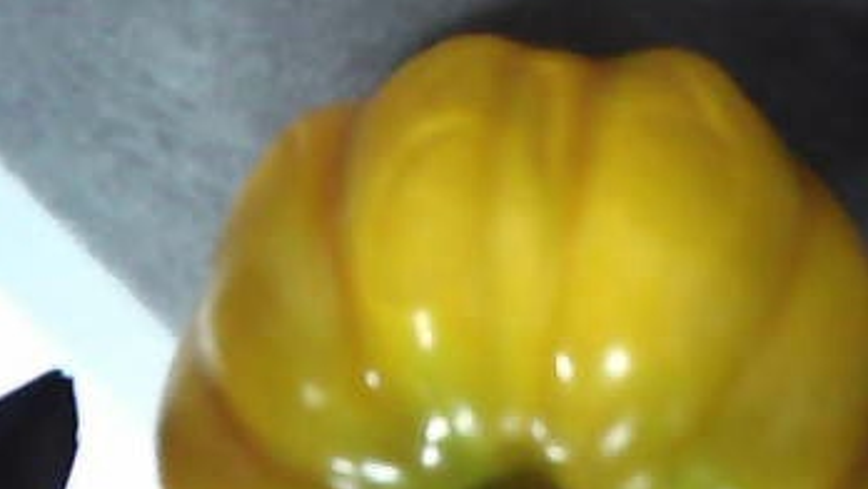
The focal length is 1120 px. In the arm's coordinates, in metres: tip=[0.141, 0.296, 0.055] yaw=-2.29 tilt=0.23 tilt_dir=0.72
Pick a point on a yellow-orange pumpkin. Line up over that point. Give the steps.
Yellow-orange pumpkin: at (547, 360)
Spot straight below the gripper: (500, 403)
Error right in the image ≈ 0.008 m
Error up in the image ≈ 0.018 m
Image right, in the arm's axes = (cos(yaw), sin(yaw)) = (cos(-2.29), sin(-2.29)) = (-0.659, -0.752)
Image up, in the arm's axes = (-sin(yaw), cos(yaw)) = (0.752, -0.659)
Move = error right × image right + error up × image up = 0.008 × (-0.659, -0.752) + 0.018 × (0.752, -0.659) = (0.008, -0.018) m
Goal = tip + move = (0.141, 0.296) + (0.008, -0.018) = (0.149, 0.278) m
Length of the move = √(0.008² + (-0.018)²) = 0.01970 m
Already lined up (within 0.02 m)? 0.01970 < 0.02, so yes
